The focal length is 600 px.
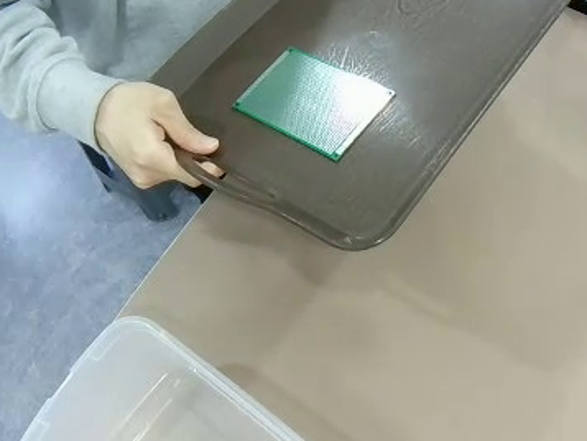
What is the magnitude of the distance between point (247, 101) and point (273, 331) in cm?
22.8

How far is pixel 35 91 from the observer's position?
0.512 metres

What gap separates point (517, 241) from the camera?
23.00 inches

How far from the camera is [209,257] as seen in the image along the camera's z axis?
650 millimetres

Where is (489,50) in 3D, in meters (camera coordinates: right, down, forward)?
(0.168, -0.154, 0.493)

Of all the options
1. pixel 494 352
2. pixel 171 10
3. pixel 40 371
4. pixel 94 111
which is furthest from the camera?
pixel 40 371

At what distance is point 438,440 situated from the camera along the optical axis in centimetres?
50.7

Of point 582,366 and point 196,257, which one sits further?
point 196,257

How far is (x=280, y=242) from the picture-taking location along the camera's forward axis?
640mm

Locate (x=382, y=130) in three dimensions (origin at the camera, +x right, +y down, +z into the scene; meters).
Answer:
(0.071, -0.074, 0.478)

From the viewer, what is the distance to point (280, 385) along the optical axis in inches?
22.21

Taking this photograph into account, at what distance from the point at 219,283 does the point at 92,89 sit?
0.248m

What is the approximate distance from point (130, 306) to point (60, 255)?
1253 millimetres

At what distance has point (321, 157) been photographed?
48.1 cm

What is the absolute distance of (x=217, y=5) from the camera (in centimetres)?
64.2

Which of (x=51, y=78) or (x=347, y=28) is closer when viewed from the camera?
(x=51, y=78)

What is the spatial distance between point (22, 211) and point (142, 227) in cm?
50.2

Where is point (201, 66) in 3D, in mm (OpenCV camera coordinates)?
(-93, -153, 575)

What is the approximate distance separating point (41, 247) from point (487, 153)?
5.115 feet

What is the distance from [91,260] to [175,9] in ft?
4.126

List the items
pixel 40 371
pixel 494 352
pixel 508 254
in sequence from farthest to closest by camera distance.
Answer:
pixel 40 371 → pixel 508 254 → pixel 494 352

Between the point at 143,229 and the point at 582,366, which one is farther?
the point at 143,229

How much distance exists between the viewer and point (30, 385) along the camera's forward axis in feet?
5.187
